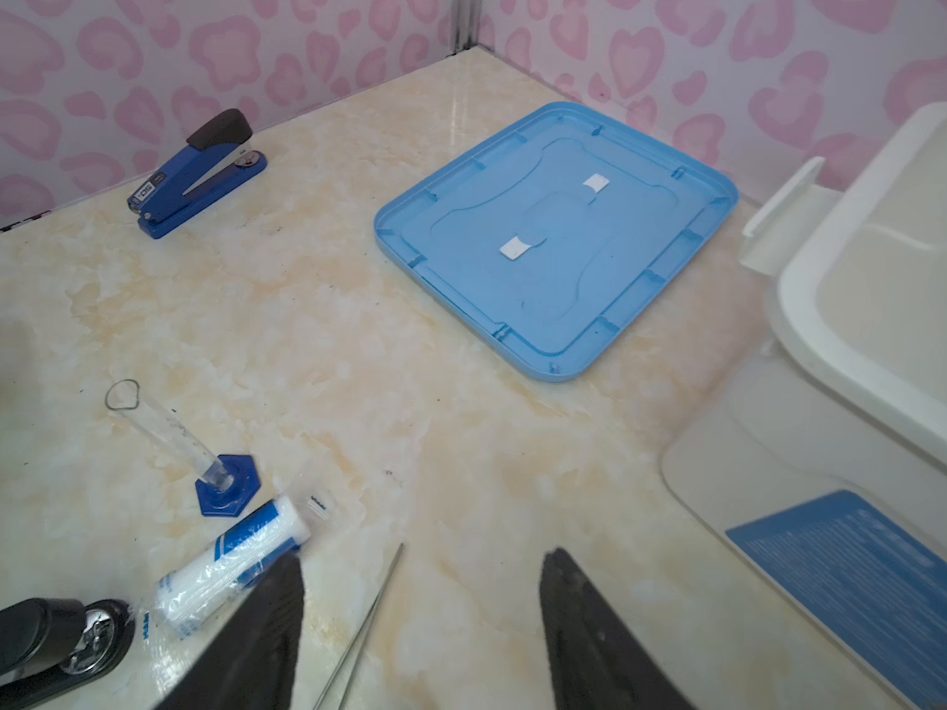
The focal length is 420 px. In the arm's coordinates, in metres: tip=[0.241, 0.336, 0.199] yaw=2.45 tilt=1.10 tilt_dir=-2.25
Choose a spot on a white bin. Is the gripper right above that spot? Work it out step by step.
White bin: at (847, 462)
Going straight down, the gripper lands at: (419, 630)
Error right in the picture ≈ 0.175 m
Error up in the picture ≈ 0.046 m
Picture right, in the arm's axes = (cos(yaw), sin(yaw)) = (cos(2.45), sin(2.45)) = (-0.770, 0.638)
Picture up, in the arm's axes = (-sin(yaw), cos(yaw)) = (-0.638, -0.770)
Move = error right × picture right + error up × picture up = 0.175 × (-0.770, 0.638) + 0.046 × (-0.638, -0.770) = (-0.164, 0.076) m
Target = tip + move = (0.241, 0.336) + (-0.164, 0.076) = (0.077, 0.412) m
Length of the move = √((-0.164)² + 0.076²) = 0.181 m
Lined up (within 0.02 m)? 0.181 ≥ 0.02, so no
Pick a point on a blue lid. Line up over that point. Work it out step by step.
Blue lid: at (599, 239)
Going straight down, the gripper lands at: (419, 630)
Error right in the picture ≈ 0.180 m
Error up in the picture ≈ 0.301 m
Picture right, in the arm's axes = (cos(yaw), sin(yaw)) = (cos(2.45), sin(2.45)) = (-0.770, 0.638)
Picture up, in the arm's axes = (-sin(yaw), cos(yaw)) = (-0.638, -0.770)
Move = error right × picture right + error up × picture up = 0.180 × (-0.770, 0.638) + 0.301 × (-0.638, -0.770) = (-0.331, -0.117) m
Target = tip + move = (0.241, 0.336) + (-0.331, -0.117) = (-0.090, 0.219) m
Length of the move = √((-0.331)² + (-0.117)²) = 0.351 m
Already lined up (within 0.02 m)? 0.351 ≥ 0.02, so no
